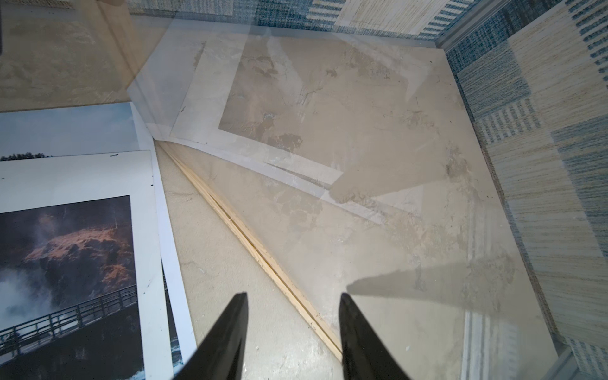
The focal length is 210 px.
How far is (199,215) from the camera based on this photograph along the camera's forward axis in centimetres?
27.2

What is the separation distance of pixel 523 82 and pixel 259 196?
621 millimetres

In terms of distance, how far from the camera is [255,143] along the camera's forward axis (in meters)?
0.319

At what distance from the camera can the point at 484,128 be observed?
1.789ft

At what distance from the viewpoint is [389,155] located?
40.6 cm

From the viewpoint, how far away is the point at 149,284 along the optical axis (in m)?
0.236

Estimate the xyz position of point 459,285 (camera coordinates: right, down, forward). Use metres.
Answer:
(0.314, 0.178, 0.397)

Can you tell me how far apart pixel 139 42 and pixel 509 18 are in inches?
28.78

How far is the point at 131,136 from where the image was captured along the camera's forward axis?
26.4cm

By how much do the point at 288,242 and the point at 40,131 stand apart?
311 millimetres

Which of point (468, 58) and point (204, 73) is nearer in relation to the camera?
point (204, 73)

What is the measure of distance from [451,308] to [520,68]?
503 millimetres

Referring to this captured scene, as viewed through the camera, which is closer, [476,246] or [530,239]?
[476,246]

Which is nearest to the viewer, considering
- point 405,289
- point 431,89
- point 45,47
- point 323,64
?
point 45,47

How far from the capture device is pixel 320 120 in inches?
14.53

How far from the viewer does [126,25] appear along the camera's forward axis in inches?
11.59

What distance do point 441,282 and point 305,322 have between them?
270mm

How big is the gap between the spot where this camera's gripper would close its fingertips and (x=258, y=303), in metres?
0.206

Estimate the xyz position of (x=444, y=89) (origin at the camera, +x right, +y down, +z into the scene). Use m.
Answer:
(0.369, -0.214, 0.514)

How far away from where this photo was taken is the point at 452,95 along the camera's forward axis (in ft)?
1.708

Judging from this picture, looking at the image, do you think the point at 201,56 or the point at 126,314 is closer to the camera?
the point at 126,314

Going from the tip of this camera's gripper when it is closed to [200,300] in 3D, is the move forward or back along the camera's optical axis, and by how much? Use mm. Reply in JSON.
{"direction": "forward", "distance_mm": 158}

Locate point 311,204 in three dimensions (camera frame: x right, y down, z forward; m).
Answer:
(0.030, 0.029, 0.329)

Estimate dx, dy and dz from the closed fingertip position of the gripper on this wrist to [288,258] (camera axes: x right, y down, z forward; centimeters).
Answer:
(-0.4, 4.7, 20.4)

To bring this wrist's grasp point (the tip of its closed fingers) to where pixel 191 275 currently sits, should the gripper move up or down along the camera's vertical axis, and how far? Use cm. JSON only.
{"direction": "down", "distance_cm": 5.1}

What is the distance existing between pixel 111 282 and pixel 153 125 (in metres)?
0.177

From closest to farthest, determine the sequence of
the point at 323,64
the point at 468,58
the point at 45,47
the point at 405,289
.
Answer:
1. the point at 45,47
2. the point at 405,289
3. the point at 323,64
4. the point at 468,58
